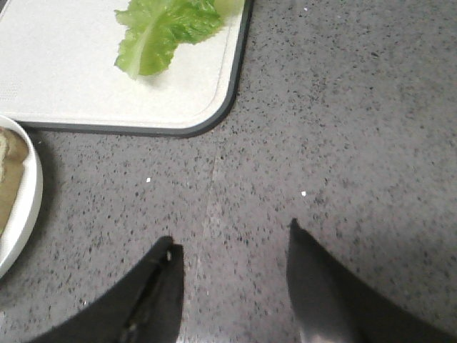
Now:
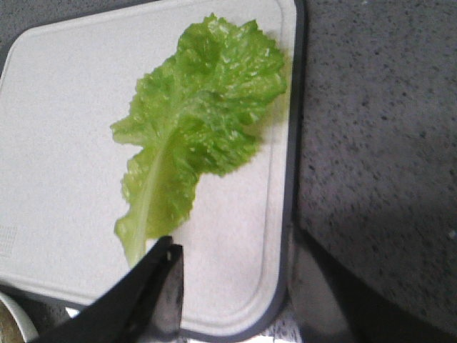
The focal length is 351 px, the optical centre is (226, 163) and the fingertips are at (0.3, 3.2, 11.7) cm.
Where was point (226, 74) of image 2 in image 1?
out of view
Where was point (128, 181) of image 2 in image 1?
[125, 43]
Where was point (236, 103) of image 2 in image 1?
out of view
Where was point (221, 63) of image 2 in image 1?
out of view
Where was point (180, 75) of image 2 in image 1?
out of view
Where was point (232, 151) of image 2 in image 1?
[203, 28]
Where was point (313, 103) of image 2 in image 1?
[258, 8]
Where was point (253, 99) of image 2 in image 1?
out of view
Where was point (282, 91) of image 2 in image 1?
out of view
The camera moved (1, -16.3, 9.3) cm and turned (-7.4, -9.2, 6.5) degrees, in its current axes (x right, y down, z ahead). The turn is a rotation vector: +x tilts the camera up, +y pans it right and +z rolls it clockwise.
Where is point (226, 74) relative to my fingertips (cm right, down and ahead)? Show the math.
Match in image 1: out of view, so can't triangulate
Depth by eye ~ 22.3 cm
Right of the camera = (x - centre x) * depth / focal length = (226 - 226) * 22.3 / 351 = 0.0 cm
Down from the camera = (y - centre y) * depth / focal length = (74 - 163) * 22.3 / 351 = -5.7 cm
Offset = (right, down, depth) - fingertips = (0.0, -5.7, 22.3) - (0.3, 3.2, 11.7) = (-0.3, -8.9, 10.6) cm
Would closing now pinch that exact spot? no
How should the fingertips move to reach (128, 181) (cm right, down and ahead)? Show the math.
Match in image 1: (125, 43)
Lens distortion: small
Without the rotation = (125, 43) rotated by (7.4, 9.2, -6.5) degrees = (165, 5)
Parallax in y = 5 - 181 = -176 px
Pixels from centre = 5 - 163 = -158 px
Depth = (focal length * move down - pixels from centre * move ahead) / parallax = (351 * (-16.3) - (-158) * 9.3) / (-176) = (-5721.3 - (-1469.4)) / (-176) = -4251.9 / (-176) = 24.2 cm
Right of the camera = (x - centre x) * depth / focal length = (128 - 226) * 24.2 / 351 = -6.8 cm
Down from the camera = (y - centre y) * depth / focal length = (181 - 163) * 24.2 / 351 = 1.2 cm
Offset = (right, down, depth) - fingertips = (-6.8, 1.2, 24.2) - (0.3, 3.2, 11.7) = (-7.1, -2.0, 12.5) cm
Would closing now pinch that exact spot? no
